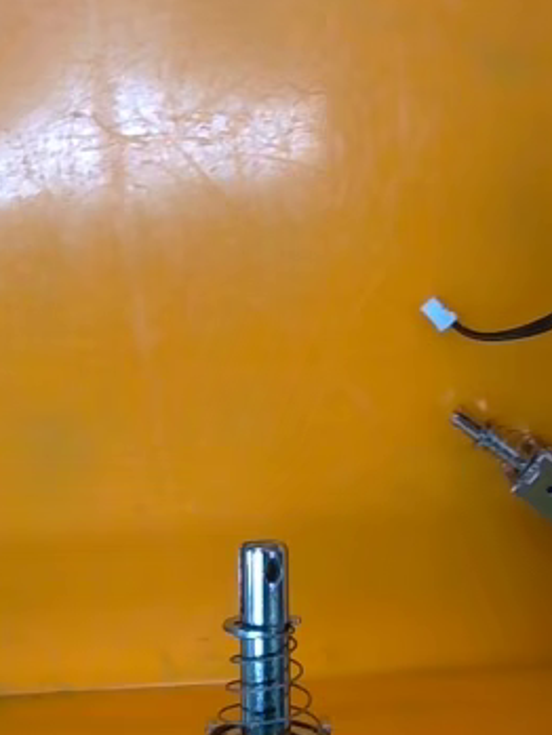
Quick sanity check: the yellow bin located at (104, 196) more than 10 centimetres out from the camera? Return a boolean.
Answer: true
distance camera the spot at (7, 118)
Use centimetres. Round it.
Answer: approx. 22 centimetres
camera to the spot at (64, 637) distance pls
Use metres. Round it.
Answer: approx. 0.25 metres
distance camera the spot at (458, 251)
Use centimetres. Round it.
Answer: approx. 21 centimetres
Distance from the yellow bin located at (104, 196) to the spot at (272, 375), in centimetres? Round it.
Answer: approx. 6 centimetres
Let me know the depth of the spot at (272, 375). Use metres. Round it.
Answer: approx. 0.23 metres
